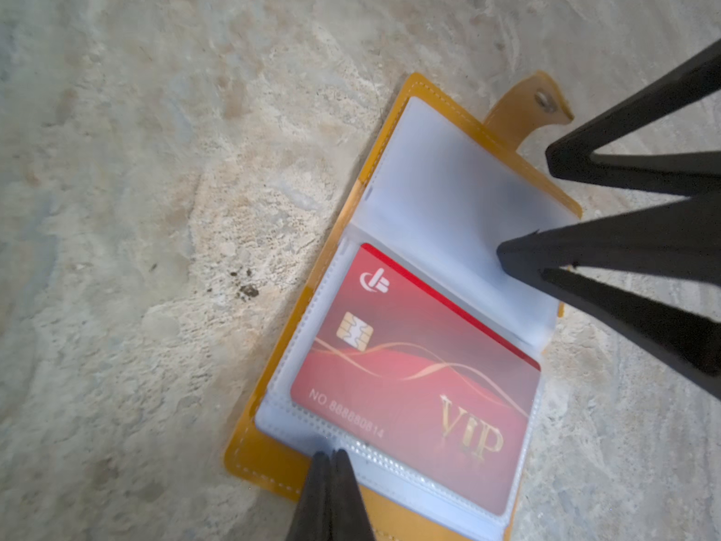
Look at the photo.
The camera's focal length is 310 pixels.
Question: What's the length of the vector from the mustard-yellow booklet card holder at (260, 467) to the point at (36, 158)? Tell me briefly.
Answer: Around 110 millimetres.

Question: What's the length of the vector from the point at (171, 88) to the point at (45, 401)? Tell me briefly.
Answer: Around 99 millimetres.

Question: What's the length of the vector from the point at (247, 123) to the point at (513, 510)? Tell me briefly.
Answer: Around 166 millimetres.

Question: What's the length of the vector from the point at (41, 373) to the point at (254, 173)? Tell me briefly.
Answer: Around 84 millimetres.

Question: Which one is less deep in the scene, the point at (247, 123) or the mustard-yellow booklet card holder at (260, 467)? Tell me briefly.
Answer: Closer: the mustard-yellow booklet card holder at (260, 467)

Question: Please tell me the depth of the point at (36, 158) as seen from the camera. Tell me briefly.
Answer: Its depth is about 85 millimetres.

